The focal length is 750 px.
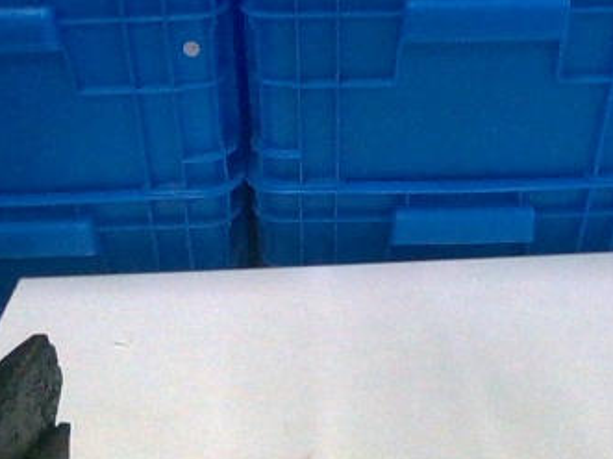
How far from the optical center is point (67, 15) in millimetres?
453

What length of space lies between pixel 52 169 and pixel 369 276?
0.233 metres

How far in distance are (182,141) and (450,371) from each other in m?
0.231

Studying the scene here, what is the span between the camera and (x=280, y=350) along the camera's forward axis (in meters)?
0.476

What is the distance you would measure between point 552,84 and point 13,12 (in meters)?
0.346

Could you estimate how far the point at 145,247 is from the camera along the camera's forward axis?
555 millimetres

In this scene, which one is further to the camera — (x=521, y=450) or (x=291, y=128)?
(x=291, y=128)

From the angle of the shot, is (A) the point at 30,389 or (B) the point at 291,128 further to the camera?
(B) the point at 291,128

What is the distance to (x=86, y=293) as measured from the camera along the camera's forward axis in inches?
20.71

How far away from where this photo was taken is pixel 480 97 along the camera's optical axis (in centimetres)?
50.1

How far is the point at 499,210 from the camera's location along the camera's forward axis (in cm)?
54.1

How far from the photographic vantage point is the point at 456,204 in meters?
0.547

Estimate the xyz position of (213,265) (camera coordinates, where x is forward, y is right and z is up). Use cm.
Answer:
(56.8, -7.0, -2.6)

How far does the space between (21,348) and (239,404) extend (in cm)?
35.5

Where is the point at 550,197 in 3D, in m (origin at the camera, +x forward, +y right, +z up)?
(0.545, 0.178, 0.024)

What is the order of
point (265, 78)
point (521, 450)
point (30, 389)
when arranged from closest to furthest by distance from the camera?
point (30, 389), point (521, 450), point (265, 78)

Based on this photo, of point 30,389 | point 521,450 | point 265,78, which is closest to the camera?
point 30,389

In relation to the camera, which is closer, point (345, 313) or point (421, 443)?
point (421, 443)

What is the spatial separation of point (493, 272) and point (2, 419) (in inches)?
18.84

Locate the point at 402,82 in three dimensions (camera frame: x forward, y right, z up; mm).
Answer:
(494, 64, 98)

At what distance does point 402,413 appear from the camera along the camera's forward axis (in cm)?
43.0

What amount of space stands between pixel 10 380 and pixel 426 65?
43.3cm

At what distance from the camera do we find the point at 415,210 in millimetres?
543
